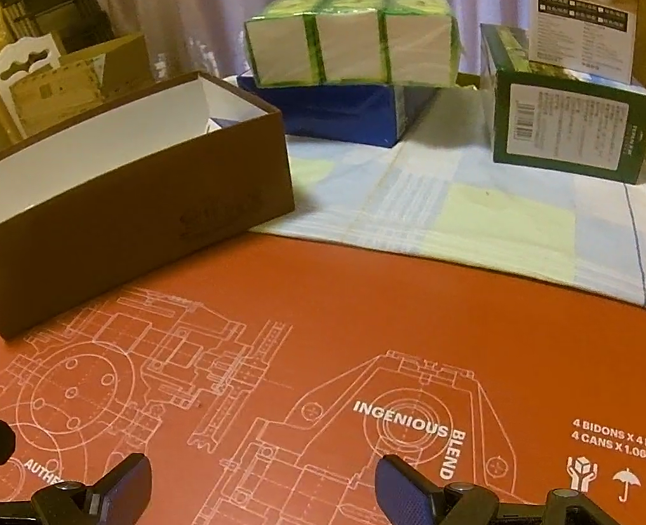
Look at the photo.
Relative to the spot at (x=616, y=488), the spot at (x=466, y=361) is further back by 10 cm.
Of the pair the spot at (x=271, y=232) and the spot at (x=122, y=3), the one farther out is the spot at (x=122, y=3).
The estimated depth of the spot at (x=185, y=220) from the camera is 45 cm.
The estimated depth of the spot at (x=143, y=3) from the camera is 168 cm.
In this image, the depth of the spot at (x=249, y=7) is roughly 160 cm.
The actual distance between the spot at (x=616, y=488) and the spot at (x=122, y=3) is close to 221 cm.
